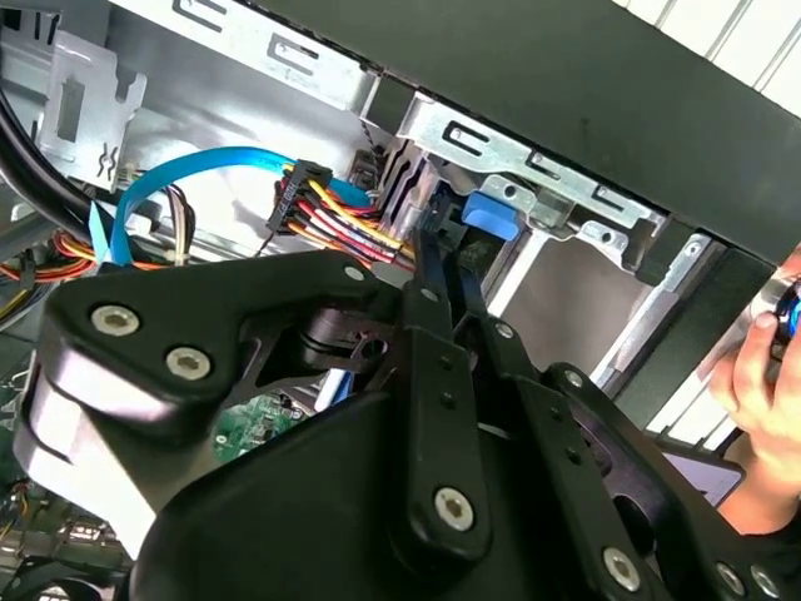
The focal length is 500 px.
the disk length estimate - 1.7cm
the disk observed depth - 14.6cm
